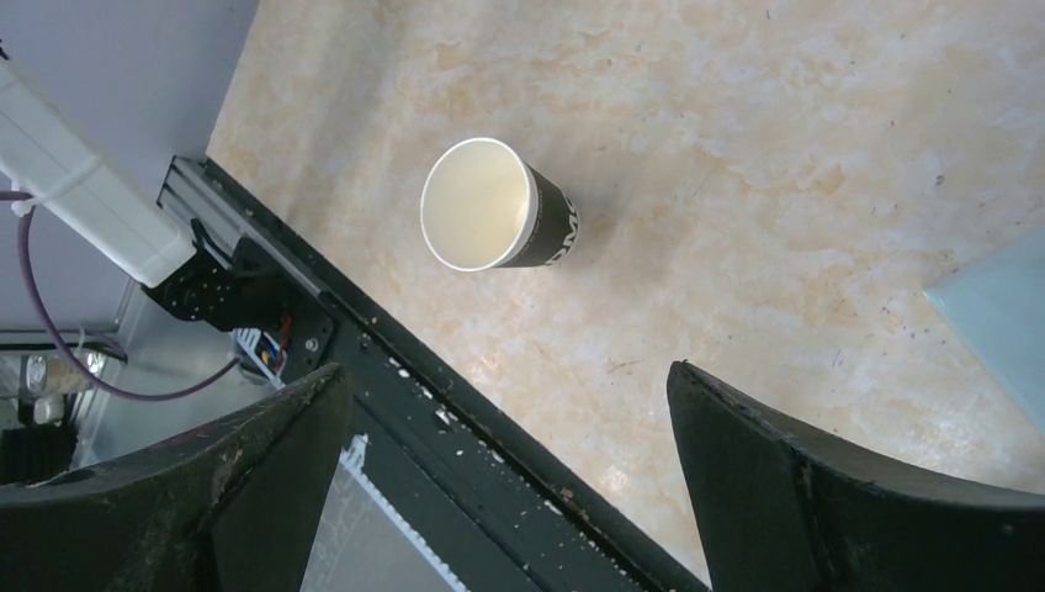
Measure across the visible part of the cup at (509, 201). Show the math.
Physical size ≈ 10.2 cm
Endpoints: (421, 209), (566, 197)
Size in the image = sqrt((566 - 421)^2 + (209 - 197)^2) = 145 px
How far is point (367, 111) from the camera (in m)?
0.556
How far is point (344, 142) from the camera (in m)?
0.571
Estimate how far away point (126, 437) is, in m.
0.768
